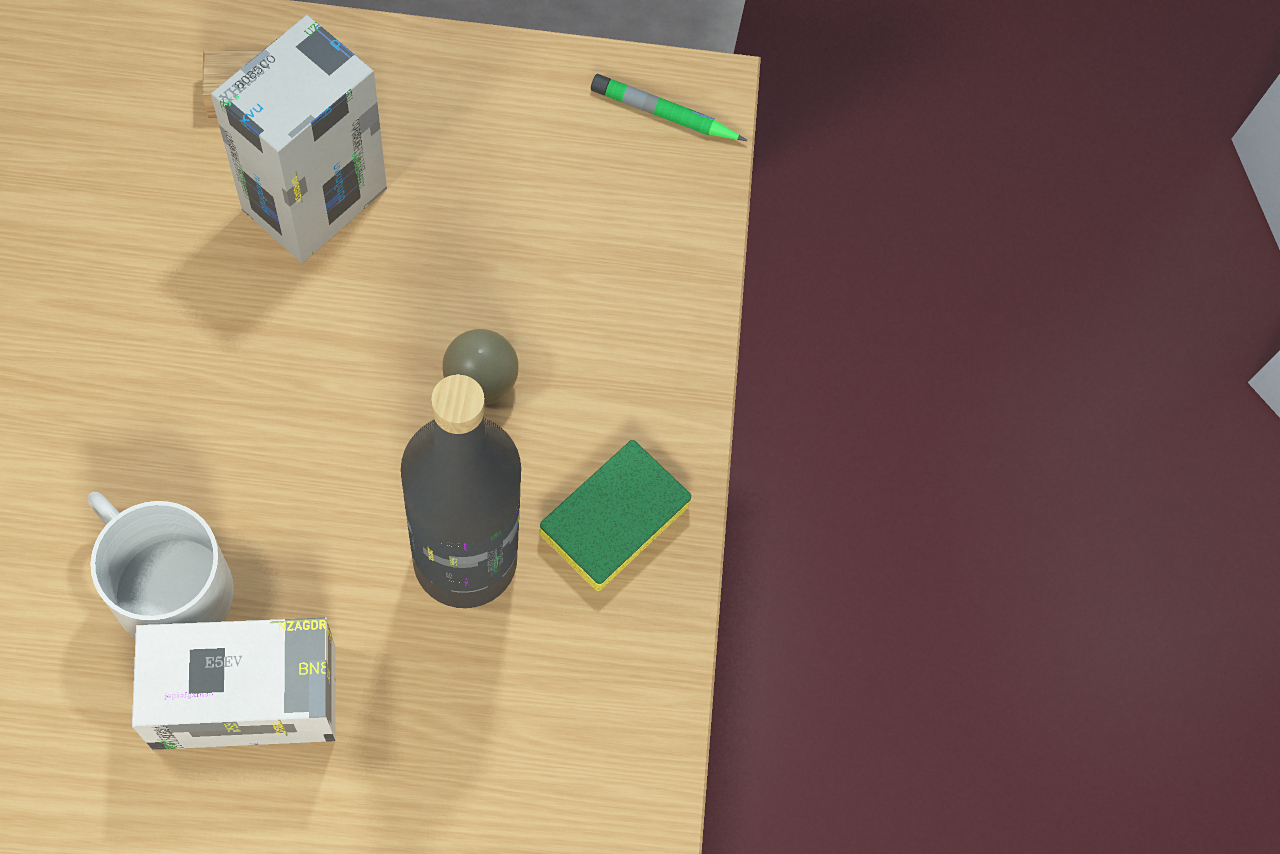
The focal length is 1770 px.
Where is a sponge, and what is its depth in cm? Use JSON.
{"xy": [614, 515], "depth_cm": 128.4}
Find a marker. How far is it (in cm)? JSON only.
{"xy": [661, 107], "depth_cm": 142.8}
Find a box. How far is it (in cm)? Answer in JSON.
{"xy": [303, 137], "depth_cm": 122.6}
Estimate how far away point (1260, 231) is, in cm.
233.0
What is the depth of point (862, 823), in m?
1.999
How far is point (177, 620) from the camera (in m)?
1.187
